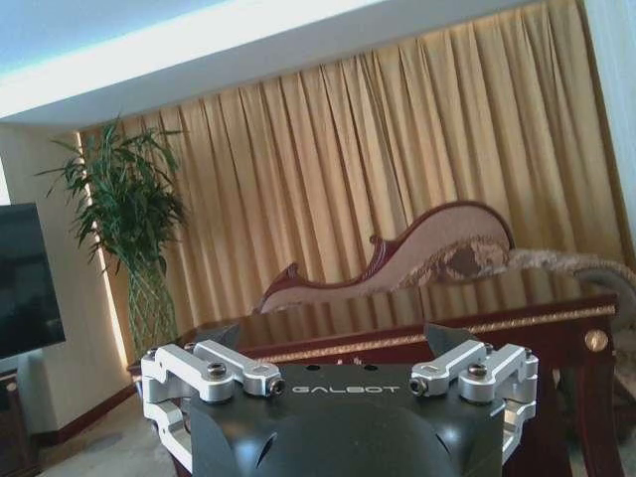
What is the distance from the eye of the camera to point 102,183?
8.190ft

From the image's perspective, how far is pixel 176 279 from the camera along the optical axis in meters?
3.31

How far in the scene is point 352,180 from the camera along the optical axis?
3.00m

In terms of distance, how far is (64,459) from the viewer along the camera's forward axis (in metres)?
2.41

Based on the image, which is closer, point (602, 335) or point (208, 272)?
point (602, 335)

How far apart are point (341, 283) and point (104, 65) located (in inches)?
81.63

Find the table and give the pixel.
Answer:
(507, 338)

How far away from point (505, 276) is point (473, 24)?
8.113ft

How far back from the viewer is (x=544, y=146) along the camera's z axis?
276.7 cm

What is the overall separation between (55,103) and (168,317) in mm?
1633

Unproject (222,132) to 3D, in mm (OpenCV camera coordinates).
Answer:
(-761, -893, 3197)

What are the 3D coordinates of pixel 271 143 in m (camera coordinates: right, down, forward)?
(-0.344, -0.785, 3.134)

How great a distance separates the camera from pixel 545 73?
2779mm

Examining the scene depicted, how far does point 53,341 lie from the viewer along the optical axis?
98.64 inches

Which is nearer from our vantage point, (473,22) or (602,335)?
(602,335)

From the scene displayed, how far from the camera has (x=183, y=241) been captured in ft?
10.80

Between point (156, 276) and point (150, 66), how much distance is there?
1375 mm
